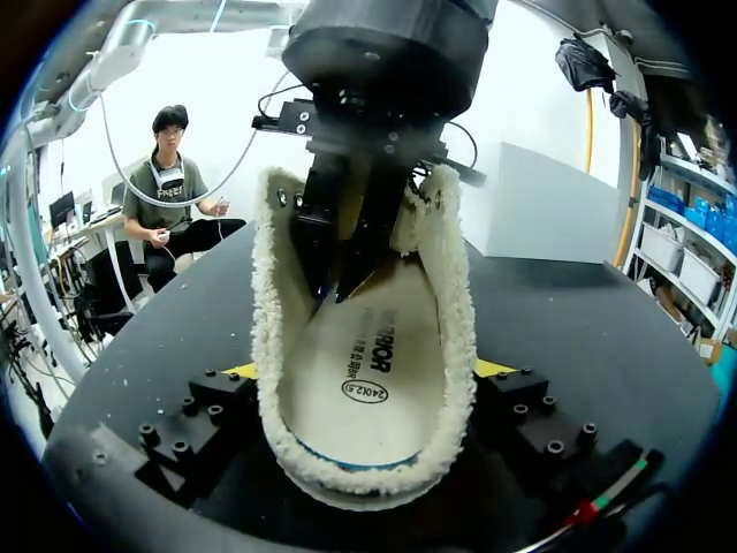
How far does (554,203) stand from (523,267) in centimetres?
10.4

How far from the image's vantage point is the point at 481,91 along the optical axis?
1057 mm

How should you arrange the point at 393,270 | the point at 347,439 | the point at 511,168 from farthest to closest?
the point at 511,168, the point at 393,270, the point at 347,439

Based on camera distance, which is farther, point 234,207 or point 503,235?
point 234,207

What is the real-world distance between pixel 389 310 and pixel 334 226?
2.31 inches

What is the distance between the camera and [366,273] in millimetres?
150

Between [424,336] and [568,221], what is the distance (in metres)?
0.310

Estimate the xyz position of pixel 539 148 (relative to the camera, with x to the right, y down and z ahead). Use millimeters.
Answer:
(1120, -842, 1159)

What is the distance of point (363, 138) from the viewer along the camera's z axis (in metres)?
0.110

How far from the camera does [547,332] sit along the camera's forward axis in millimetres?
149

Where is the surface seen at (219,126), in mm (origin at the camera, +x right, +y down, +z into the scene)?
(-1011, -990, 1154)

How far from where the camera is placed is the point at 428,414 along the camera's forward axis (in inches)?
2.90

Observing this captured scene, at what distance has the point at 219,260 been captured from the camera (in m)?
0.242

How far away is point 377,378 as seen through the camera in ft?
0.304

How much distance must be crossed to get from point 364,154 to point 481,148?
0.222 m

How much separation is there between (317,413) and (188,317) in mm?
147

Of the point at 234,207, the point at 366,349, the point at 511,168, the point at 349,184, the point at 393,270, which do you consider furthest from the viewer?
the point at 234,207

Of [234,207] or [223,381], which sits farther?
[234,207]

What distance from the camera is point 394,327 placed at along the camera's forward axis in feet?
0.399

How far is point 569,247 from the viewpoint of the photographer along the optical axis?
27.5 centimetres

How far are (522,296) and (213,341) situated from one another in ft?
0.840

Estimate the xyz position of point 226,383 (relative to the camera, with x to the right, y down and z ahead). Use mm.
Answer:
(-50, 37, 66)

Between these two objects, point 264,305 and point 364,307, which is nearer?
point 264,305
